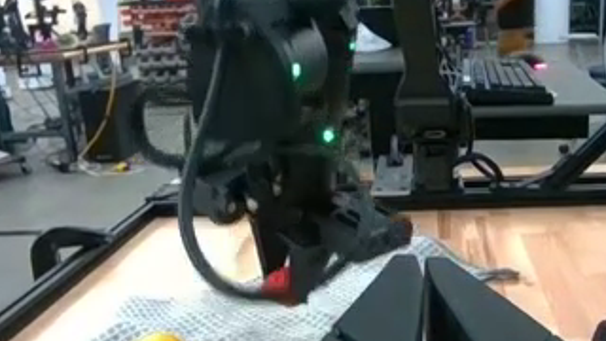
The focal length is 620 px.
Camera distance of the spot at (552,175)? I need it in centimetres. Just the number. 75.5
Distance from camera: which is greater, the spot at (315,332) or the spot at (489,211)? spot at (489,211)
Depth-wise, the spot at (572,205) or the spot at (485,125): which comes first? spot at (572,205)
how far away is the spot at (214,101) from the camera in this shot
I need it in centimetres. Just the number. 33.6
Distance between the spot at (315,332) and the spot at (572,205) please
I need it in centimetres. Just the number. 42.3
Give me the depth of the spot at (303,143). I need it in centimetres. Just the number. 36.4
